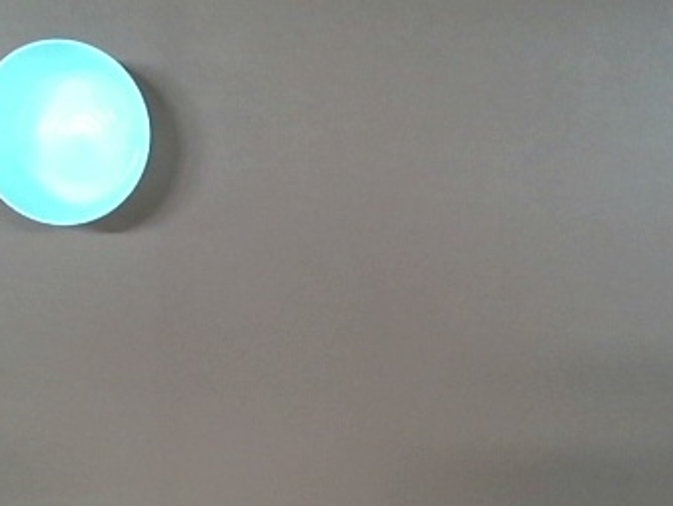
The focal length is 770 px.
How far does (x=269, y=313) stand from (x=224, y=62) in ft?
0.589

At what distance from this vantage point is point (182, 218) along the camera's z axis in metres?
0.553

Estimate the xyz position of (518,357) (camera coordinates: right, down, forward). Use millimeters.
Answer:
(131, 77, 566)

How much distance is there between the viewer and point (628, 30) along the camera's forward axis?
1.808ft

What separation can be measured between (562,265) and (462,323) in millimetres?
80

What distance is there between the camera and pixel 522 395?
56.8cm

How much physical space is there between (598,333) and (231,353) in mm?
265

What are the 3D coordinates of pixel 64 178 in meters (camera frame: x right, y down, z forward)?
(-0.194, -0.053, 0.543)

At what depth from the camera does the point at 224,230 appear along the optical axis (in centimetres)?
55.4

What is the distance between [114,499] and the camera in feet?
1.856

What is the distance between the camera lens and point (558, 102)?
0.553 metres

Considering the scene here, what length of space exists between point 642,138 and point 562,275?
10.7cm

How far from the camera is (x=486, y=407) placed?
0.568 m

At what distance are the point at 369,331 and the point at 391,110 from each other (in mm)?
156

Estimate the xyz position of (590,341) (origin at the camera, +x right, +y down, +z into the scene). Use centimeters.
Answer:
(18.2, 6.5, 56.6)

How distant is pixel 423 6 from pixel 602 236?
0.202 metres

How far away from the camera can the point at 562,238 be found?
1.837 feet

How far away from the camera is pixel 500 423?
1.866ft
